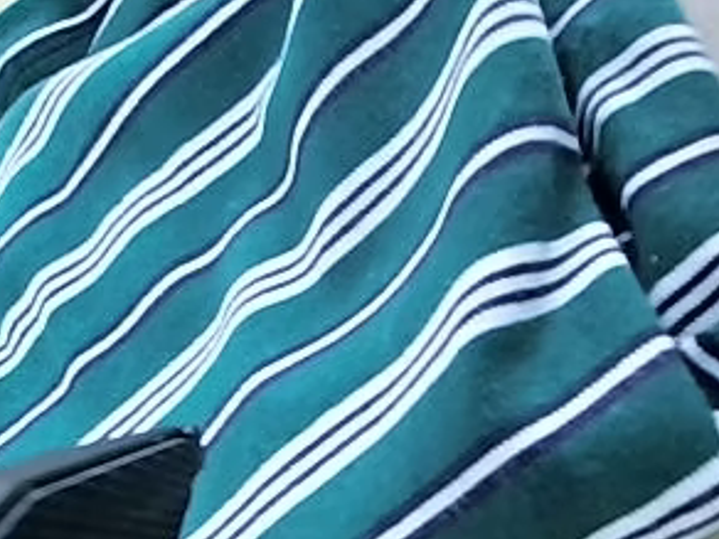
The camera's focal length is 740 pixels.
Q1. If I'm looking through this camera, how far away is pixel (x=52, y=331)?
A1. 182 millimetres

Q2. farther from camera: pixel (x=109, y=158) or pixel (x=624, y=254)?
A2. Pixel (x=109, y=158)

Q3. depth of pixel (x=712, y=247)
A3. 91 millimetres

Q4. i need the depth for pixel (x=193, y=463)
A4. 94 millimetres

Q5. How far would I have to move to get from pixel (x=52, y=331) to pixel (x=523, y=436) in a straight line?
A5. 126 millimetres

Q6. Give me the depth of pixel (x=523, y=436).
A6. 92 millimetres

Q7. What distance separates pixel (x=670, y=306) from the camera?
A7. 93 millimetres

